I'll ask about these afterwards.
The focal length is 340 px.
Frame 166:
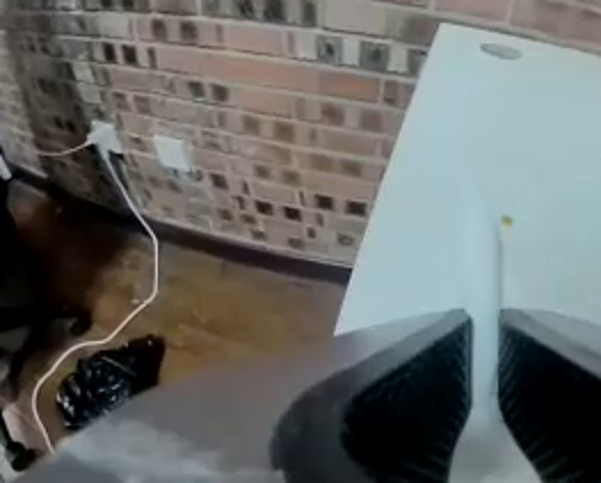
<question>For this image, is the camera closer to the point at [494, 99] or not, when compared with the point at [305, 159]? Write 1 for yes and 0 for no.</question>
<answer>1</answer>
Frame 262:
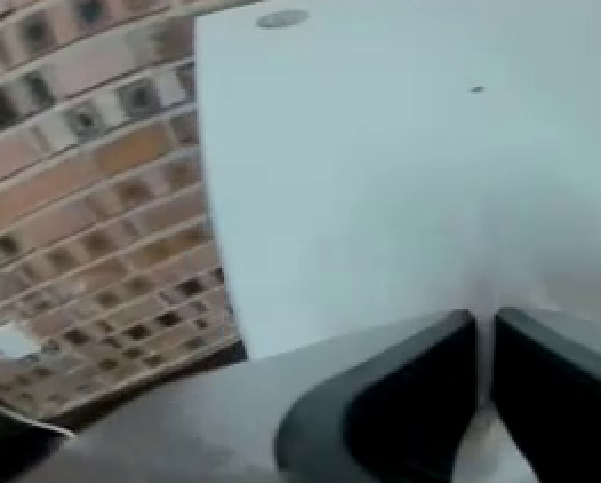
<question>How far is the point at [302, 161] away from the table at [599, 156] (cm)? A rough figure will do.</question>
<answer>16 cm.</answer>
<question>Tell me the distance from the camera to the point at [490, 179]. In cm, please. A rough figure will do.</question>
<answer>15 cm.</answer>
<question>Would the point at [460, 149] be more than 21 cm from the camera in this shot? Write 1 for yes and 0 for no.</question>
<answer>0</answer>
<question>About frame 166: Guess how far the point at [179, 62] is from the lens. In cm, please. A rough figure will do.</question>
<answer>71 cm.</answer>
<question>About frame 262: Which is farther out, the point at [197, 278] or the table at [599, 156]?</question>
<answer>The point at [197, 278].</answer>
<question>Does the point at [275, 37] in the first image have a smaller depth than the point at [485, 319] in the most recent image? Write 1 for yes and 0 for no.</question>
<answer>0</answer>
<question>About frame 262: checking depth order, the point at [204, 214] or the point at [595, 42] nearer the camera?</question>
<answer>The point at [595, 42].</answer>
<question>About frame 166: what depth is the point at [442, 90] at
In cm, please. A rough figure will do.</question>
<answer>28 cm.</answer>
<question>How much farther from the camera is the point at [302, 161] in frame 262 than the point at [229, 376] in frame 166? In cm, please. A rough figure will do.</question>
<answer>9 cm.</answer>
